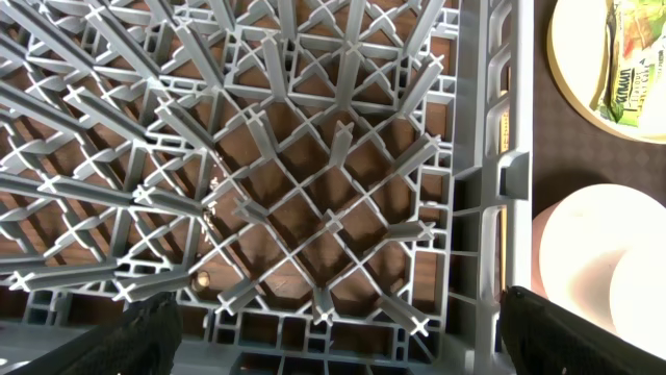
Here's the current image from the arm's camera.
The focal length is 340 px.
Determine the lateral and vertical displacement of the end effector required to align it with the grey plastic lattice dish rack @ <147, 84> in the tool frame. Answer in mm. left: 154, up: 27
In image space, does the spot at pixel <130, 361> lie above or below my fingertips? below
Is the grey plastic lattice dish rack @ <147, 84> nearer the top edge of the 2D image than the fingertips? yes
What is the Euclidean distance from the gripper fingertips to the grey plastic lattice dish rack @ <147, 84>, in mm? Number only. 265
